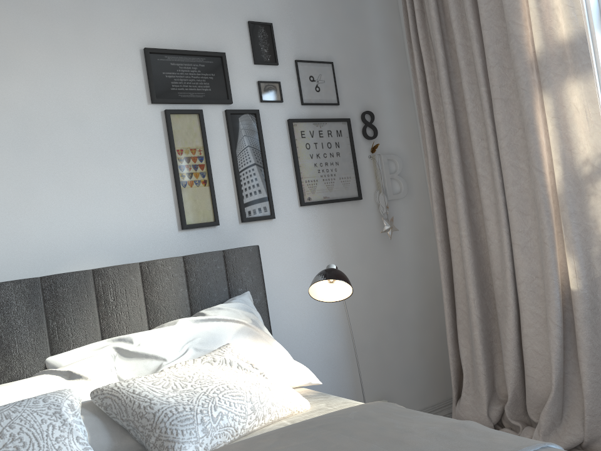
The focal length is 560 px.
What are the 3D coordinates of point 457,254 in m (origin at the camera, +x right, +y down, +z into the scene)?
(0.73, 0.14, 2.58)

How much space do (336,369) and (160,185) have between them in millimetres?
1179

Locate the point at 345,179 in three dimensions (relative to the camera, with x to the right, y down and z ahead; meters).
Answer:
(0.23, -0.23, 2.76)

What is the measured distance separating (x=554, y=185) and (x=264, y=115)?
1.27 metres

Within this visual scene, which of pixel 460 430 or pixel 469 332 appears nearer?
pixel 460 430

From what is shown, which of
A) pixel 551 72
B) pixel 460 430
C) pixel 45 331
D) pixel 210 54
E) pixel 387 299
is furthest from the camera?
pixel 387 299

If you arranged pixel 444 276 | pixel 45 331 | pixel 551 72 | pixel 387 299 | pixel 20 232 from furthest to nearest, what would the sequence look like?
pixel 387 299 → pixel 444 276 → pixel 551 72 → pixel 20 232 → pixel 45 331

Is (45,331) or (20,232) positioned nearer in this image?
(45,331)

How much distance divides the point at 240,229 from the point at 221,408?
1106mm

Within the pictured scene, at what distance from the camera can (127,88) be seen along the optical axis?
7.34 feet

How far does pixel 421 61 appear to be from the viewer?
2.70 m

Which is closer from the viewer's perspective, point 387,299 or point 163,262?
point 163,262

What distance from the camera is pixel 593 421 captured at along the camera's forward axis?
2141 mm

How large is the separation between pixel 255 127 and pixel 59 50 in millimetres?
855

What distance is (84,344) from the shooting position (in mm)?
1886

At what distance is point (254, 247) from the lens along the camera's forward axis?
2277 millimetres

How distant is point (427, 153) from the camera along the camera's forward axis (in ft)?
8.75

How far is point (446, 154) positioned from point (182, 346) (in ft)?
4.95

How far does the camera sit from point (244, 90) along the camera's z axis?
2523 mm

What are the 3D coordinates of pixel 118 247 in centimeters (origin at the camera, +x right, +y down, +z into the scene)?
(-71, 8, 215)

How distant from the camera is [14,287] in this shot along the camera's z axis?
5.88 feet

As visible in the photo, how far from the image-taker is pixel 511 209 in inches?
91.3

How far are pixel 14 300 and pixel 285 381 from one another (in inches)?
36.7
